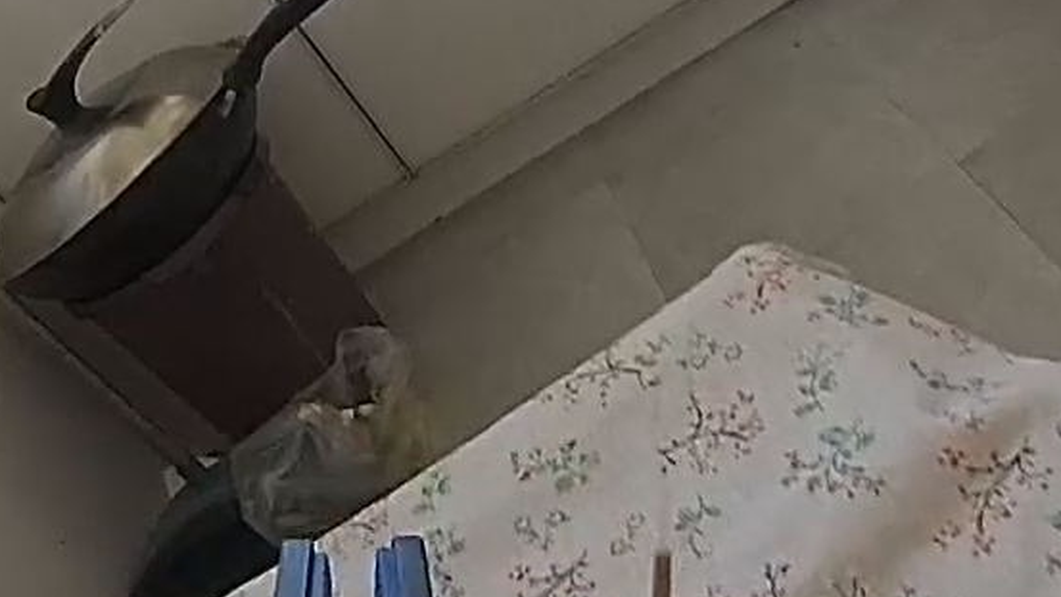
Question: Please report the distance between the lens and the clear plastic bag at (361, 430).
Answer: ~101.0 cm.

